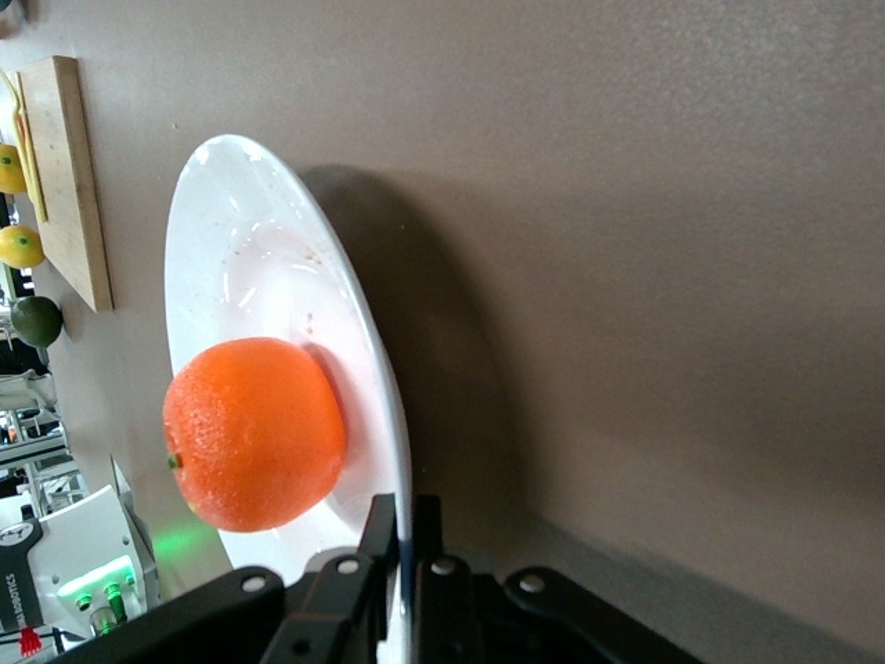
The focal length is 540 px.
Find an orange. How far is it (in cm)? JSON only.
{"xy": [253, 422], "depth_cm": 18.7}
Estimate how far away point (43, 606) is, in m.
0.60
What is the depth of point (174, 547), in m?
0.54
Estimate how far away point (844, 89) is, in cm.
8.4
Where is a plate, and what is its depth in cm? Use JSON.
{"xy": [256, 259], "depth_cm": 23.4}
